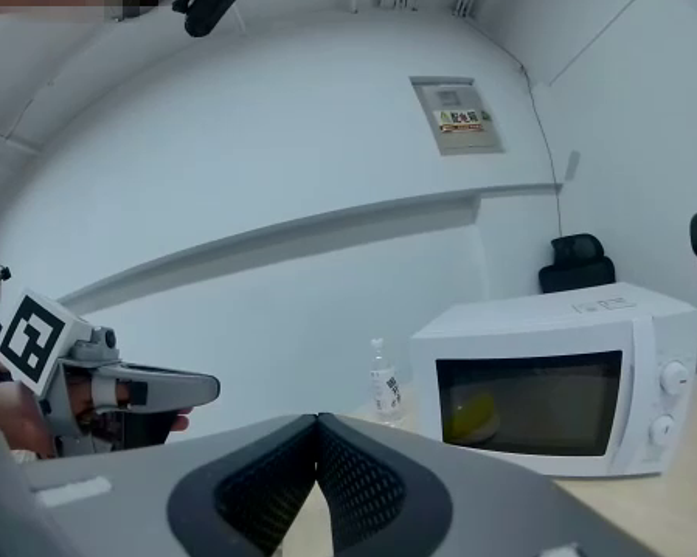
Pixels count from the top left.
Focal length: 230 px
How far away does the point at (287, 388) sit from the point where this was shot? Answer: roughly 1170 millimetres
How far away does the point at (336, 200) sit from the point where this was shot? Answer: roughly 1095 millimetres
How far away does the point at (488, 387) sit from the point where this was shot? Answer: roughly 310 millimetres
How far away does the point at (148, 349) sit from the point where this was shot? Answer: roughly 1128 millimetres
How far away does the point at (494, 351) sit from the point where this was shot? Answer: roughly 299 millimetres
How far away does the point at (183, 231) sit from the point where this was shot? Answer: roughly 1044 millimetres
